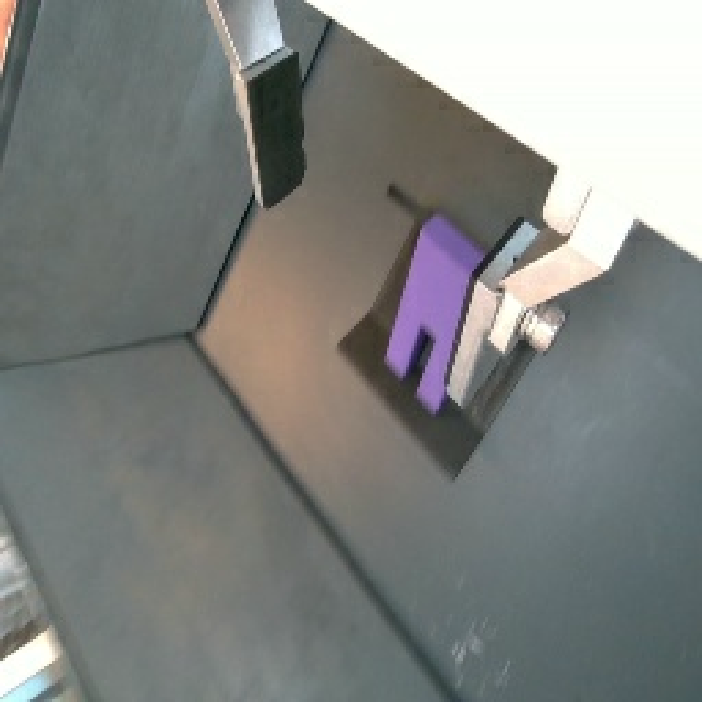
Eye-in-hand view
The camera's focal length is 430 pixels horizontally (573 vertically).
- camera proximity pixel [259, 313] vs pixel [390, 577]: pixel [390, 577]
- camera proximity pixel [113, 83] vs pixel [141, 250]: pixel [113, 83]
- range pixel [316, 338] to pixel [20, 659] (millimetres): 348
- straight-line distance pixel [228, 80] to pixel [259, 313] (millimetres): 162
- Euclidean distance pixel [390, 577] to pixel [113, 83] (millimetres): 403
- camera depth of pixel [316, 338] (millimetres): 398
